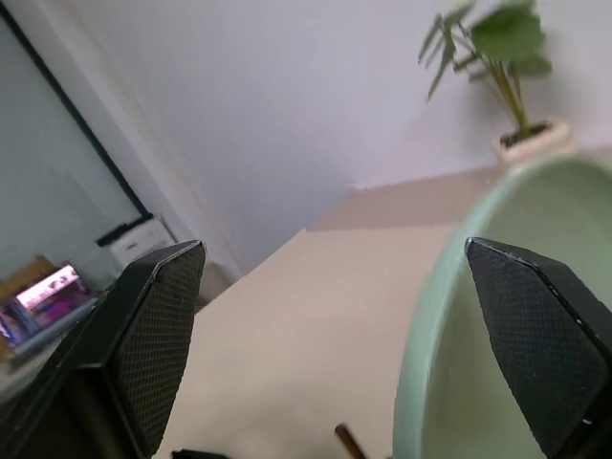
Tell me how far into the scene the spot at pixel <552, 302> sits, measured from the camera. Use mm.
68
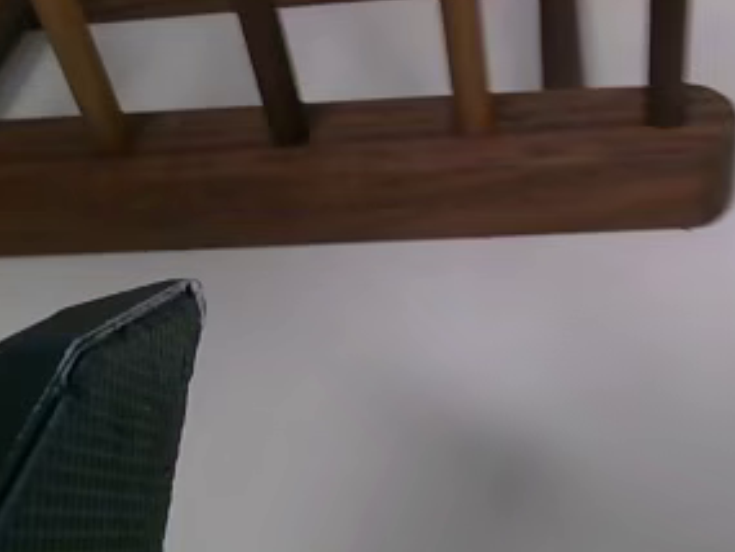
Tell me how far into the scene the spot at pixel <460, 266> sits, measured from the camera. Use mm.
206
